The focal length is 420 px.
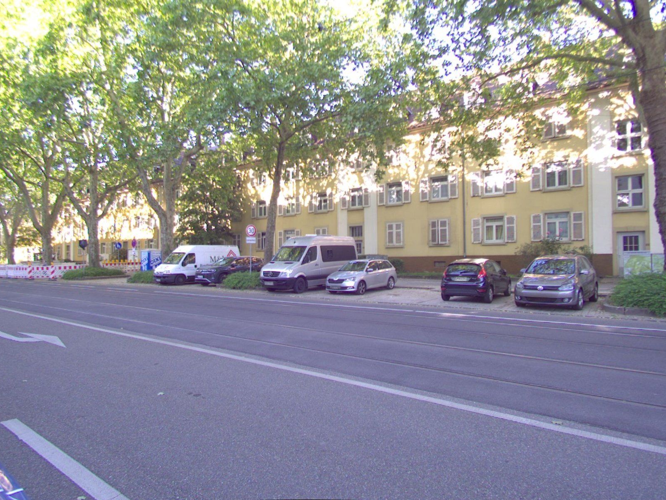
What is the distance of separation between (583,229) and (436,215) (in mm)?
8503

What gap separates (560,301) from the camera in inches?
477

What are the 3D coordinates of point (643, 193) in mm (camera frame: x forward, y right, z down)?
(24857, 17793, -3175)

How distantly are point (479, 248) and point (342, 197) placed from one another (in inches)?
439

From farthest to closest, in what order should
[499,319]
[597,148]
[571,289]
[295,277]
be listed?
[597,148], [295,277], [571,289], [499,319]

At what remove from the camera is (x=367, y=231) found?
3167 centimetres

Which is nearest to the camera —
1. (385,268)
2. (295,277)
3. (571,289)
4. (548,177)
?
(571,289)

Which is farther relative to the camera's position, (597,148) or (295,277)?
(597,148)

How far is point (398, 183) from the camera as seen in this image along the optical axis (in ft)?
99.9

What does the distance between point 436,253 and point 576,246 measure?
26.4 feet

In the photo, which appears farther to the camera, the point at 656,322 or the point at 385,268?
the point at 385,268

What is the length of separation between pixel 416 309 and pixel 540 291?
11.9 feet

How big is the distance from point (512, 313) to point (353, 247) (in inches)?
441

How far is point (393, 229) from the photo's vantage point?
100.0 feet

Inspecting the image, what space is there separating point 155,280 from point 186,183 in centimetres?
1781

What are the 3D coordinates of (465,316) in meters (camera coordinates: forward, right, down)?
(10.52, 3.27, 1.60)

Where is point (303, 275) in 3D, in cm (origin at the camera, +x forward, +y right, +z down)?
(1843, -134, 108)

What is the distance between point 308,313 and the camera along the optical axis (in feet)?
35.9

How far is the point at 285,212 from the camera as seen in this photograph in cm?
3694

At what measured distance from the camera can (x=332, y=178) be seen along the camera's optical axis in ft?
111

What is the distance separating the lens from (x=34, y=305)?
13.5m

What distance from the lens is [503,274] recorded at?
620 inches

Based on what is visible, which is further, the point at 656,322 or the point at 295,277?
the point at 295,277
